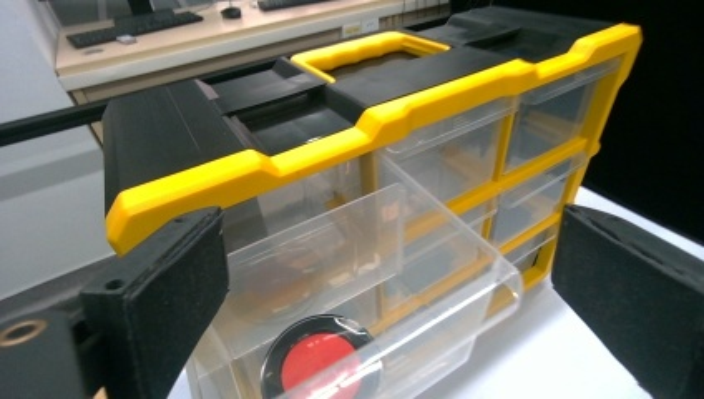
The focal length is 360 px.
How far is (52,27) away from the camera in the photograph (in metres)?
1.30

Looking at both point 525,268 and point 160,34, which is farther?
point 160,34

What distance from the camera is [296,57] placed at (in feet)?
0.96

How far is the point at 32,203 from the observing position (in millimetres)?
1160

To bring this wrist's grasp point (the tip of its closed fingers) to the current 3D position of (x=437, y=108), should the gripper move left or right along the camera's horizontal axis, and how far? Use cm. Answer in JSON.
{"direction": "right", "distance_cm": 4.1}

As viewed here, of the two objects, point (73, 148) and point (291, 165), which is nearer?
point (291, 165)

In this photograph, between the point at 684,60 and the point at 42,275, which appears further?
the point at 42,275

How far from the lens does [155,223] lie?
0.15 m

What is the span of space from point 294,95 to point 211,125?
57 millimetres

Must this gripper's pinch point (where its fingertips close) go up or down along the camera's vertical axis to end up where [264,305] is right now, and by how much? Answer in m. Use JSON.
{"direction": "down", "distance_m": 0.047}

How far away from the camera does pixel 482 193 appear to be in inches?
11.75

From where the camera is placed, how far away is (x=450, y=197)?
28.4 cm

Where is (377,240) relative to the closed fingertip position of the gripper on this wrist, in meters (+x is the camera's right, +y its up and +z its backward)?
(0.004, -0.015, -0.088)

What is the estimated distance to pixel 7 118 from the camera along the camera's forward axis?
100.7 cm

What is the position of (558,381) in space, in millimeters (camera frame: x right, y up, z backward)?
(218, -192, -378)

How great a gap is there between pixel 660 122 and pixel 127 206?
108.5cm

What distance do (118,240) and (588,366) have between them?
0.46m

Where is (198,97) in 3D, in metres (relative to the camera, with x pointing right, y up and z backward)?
(-0.102, 0.067, -0.237)

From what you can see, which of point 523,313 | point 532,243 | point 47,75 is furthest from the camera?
point 47,75

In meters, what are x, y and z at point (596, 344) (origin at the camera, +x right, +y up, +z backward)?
(0.276, -0.165, -0.405)

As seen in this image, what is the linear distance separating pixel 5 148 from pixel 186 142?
128.6 centimetres

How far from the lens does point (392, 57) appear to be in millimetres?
316

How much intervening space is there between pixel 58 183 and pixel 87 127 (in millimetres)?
216

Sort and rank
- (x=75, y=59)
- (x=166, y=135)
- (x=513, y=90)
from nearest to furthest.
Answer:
1. (x=166, y=135)
2. (x=513, y=90)
3. (x=75, y=59)

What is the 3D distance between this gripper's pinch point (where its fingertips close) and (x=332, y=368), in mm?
47

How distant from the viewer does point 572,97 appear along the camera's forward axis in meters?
0.31

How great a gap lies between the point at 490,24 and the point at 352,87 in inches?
7.20
